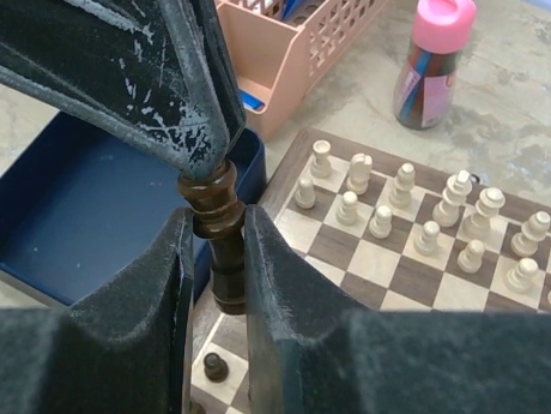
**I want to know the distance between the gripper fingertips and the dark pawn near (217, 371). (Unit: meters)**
0.217 meters.

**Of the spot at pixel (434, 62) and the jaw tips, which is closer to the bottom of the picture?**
The jaw tips.

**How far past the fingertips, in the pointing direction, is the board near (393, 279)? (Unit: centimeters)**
8.3 centimeters.

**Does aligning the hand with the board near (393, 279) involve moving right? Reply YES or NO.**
YES.

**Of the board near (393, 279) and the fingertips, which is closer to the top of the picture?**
The fingertips.

